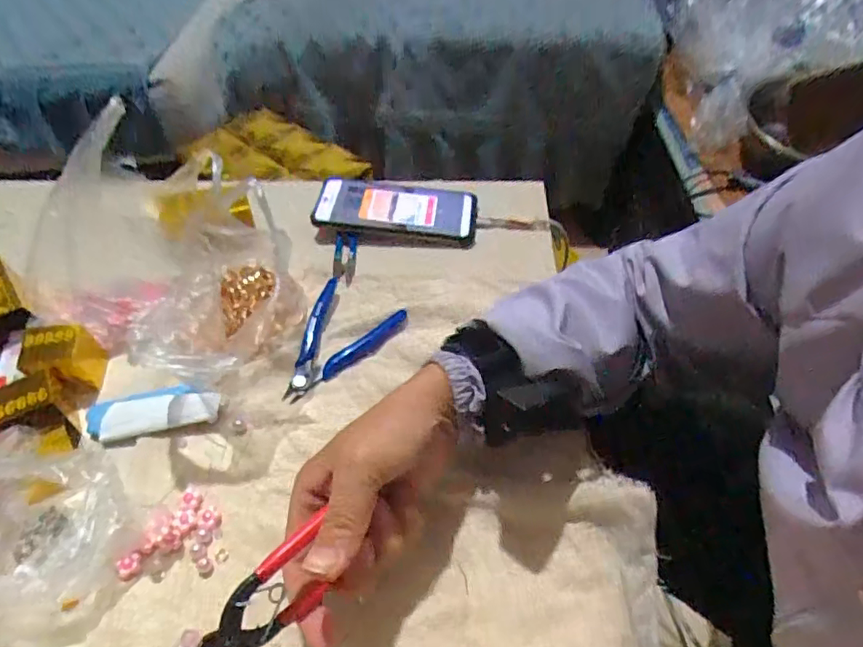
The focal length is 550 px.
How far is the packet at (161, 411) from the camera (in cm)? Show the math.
Opposite edges: (86, 427), (221, 398)
True span across the view: about 10.4 cm
Span in pixels = sqrt((221 - 86)^2 + (427 - 398)^2) = 138 px
Depth = focal length * true span / span in pixels = 550 * 10.4 / 138 = 41.4 cm
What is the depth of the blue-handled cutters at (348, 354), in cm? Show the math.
Opposite edges: (337, 279), (283, 397)
True span across the view: about 10.7 cm
Span in pixels = sqrt((337 - 283)^2 + (397 - 279)^2) = 130 px
Depth = focal length * true span / span in pixels = 550 * 10.7 / 130 = 45.3 cm
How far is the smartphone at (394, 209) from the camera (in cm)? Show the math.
Opposite edges: (315, 203), (477, 219)
True span across the view: about 16.5 cm
Span in pixels = sqrt((477 - 315)^2 + (219 - 203)^2) = 163 px
Depth = focal length * true span / span in pixels = 550 * 16.5 / 163 = 55.7 cm
